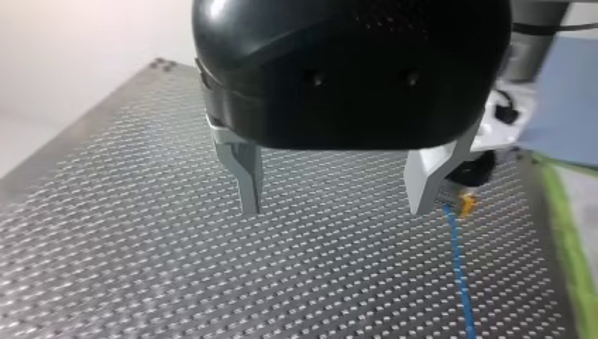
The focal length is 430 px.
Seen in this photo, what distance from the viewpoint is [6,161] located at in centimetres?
163.7

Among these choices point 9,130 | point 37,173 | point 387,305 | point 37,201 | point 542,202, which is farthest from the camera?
point 9,130

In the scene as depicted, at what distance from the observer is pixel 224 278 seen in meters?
0.522

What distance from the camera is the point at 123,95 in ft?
2.649

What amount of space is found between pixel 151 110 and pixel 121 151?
0.133 metres

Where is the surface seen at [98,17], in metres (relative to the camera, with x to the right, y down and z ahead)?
(-0.687, -0.551, 1.434)

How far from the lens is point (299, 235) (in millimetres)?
598

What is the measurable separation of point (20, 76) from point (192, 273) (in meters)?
1.600

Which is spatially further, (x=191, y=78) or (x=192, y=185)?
(x=191, y=78)

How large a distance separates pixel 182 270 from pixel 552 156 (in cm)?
77.4

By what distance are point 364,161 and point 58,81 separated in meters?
1.417

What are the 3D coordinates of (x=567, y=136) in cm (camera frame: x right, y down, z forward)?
(56.4, -10.0, 92.1)

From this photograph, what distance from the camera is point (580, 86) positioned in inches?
38.52

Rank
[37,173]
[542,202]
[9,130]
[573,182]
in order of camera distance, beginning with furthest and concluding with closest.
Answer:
[9,130], [573,182], [542,202], [37,173]

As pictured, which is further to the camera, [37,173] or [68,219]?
[37,173]

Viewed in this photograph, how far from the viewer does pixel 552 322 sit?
54.5cm

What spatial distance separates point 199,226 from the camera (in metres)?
0.581

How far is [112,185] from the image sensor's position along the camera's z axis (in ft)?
2.023

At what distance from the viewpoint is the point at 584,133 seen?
92.5cm

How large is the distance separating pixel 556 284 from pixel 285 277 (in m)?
0.380

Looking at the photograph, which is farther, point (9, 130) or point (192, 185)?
point (9, 130)

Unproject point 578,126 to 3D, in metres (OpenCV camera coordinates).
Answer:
(0.599, -0.123, 0.935)

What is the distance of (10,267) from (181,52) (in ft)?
3.554
